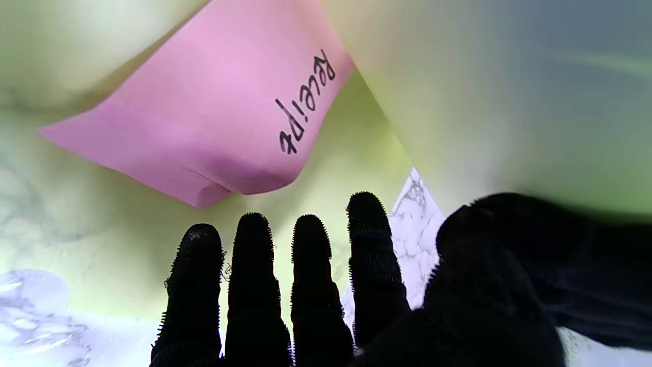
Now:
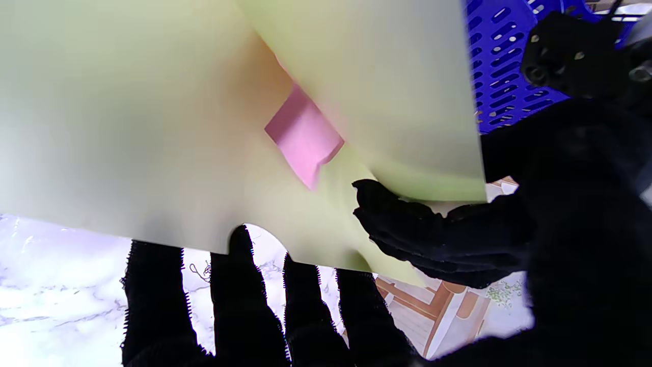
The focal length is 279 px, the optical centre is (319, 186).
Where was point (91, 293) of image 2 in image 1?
out of view
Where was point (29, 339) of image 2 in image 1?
out of view
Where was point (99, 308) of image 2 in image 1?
out of view
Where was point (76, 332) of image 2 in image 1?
out of view
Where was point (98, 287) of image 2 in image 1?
out of view
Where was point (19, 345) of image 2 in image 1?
out of view
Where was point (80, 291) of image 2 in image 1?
out of view
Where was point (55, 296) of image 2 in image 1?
out of view
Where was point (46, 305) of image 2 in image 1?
out of view
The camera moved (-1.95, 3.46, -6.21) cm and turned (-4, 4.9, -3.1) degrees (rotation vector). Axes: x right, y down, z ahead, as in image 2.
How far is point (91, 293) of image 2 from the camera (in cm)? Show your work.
Same point in image 1: out of view, so can't triangulate
Depth by eye ≈ 16.3 cm
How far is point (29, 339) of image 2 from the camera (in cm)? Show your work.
Same point in image 1: out of view, so can't triangulate
Depth by eye ≈ 14.7 cm
